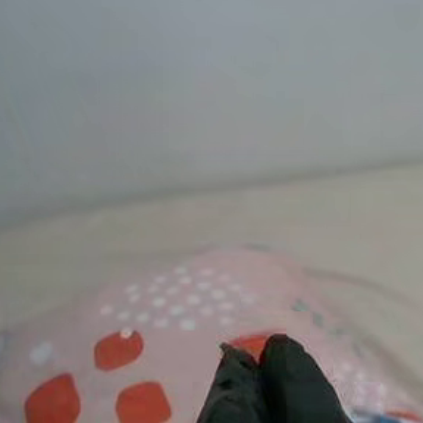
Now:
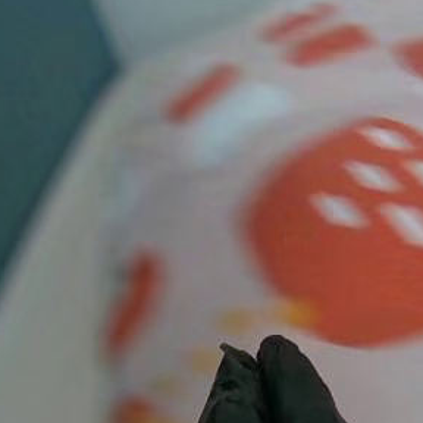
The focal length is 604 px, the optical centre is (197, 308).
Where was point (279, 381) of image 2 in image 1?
on the gripper
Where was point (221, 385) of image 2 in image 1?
on the gripper
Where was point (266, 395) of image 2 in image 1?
on the gripper
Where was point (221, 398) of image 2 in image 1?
on the gripper
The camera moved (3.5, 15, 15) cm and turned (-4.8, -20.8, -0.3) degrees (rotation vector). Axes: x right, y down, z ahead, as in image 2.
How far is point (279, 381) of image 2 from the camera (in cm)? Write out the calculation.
Match in image 1: it moves with the camera, so can't triangulate
Estimated depth ≈ 8.2 cm
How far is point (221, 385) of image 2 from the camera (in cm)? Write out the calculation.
Match in image 1: it moves with the camera, so can't triangulate
Estimated depth ≈ 8.4 cm
